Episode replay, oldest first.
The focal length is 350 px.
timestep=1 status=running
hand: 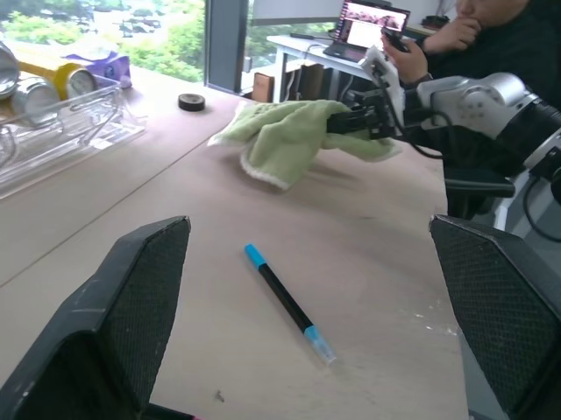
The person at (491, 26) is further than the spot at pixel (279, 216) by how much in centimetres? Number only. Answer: 43.9
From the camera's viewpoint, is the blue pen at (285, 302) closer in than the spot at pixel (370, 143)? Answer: Yes
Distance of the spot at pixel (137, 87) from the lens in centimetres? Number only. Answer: 65.8
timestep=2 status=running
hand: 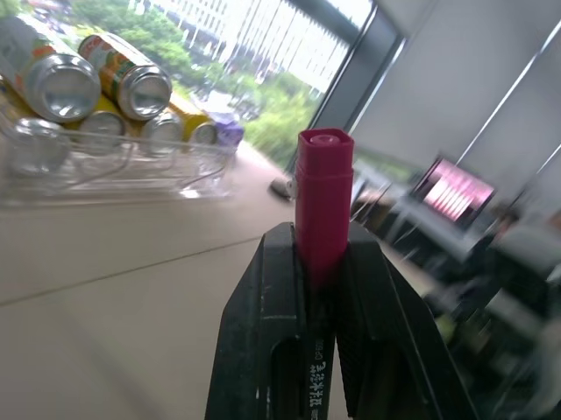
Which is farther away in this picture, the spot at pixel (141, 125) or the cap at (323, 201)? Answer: spot at pixel (141, 125)
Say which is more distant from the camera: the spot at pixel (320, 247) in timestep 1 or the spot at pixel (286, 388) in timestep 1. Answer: spot at pixel (320, 247) in timestep 1
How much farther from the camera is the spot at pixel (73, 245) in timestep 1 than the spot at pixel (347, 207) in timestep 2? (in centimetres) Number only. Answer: 25.2
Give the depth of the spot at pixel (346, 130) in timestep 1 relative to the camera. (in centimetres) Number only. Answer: 43.4
